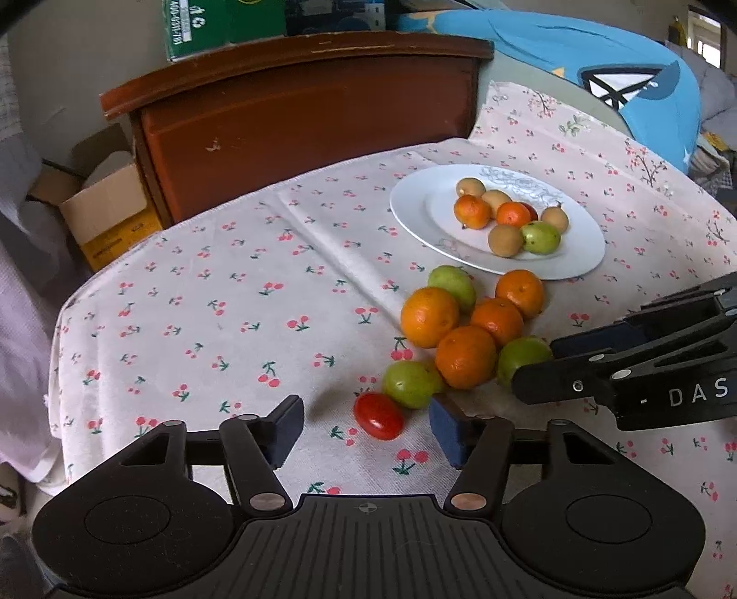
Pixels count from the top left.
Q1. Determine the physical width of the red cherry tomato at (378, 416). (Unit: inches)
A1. Around 1.1 inches, I'd say.

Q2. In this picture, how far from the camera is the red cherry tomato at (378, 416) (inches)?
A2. About 6.2 inches.

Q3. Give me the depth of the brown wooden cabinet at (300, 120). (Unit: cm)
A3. Estimated at 32.3 centimetres.

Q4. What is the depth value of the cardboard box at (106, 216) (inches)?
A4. 13.7 inches or so.

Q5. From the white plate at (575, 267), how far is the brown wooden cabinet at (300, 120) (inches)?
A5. roughly 12.1 inches

